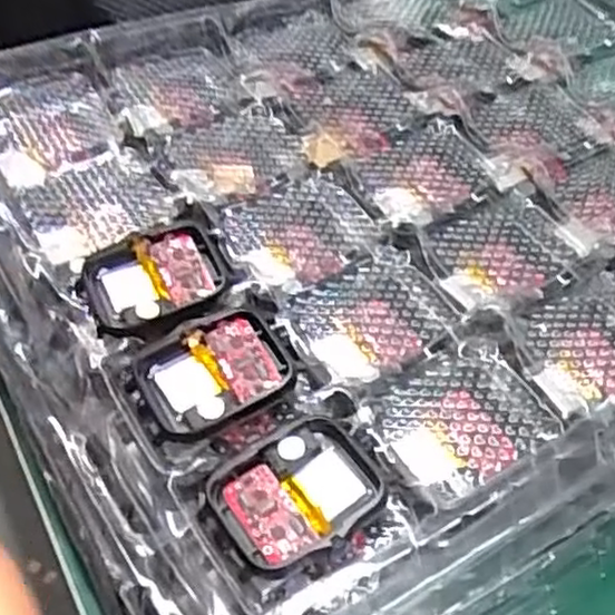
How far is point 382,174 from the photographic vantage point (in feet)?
1.023

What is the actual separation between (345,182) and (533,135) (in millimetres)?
83

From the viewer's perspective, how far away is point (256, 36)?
37.5cm

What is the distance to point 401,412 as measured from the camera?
0.765 ft

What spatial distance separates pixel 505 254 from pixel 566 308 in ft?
0.111

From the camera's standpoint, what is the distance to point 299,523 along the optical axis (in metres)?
0.204

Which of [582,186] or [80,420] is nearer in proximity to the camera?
[80,420]

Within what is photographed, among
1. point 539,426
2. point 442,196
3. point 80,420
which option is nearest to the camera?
point 539,426

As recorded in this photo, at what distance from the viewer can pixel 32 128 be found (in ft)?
1.098

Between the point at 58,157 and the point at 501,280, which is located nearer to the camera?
the point at 501,280

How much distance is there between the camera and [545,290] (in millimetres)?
262

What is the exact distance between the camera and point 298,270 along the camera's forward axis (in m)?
0.278

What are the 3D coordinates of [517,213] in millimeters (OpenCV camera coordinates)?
(80, -36, 290)

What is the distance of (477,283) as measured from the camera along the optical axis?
0.271 metres

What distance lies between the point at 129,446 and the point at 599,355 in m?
0.154

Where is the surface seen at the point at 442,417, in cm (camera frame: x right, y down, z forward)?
(4.2, 3.4, 23.2)

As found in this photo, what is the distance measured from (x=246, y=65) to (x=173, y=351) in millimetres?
164

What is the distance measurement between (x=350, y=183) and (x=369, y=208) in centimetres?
1.5

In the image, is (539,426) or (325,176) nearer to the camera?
(539,426)

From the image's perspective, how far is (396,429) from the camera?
229 mm

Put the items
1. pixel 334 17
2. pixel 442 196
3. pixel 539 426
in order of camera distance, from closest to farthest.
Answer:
pixel 539 426 < pixel 442 196 < pixel 334 17

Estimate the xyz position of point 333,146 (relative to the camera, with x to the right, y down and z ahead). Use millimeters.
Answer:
(12, -65, 322)

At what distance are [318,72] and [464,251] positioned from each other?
0.125 meters
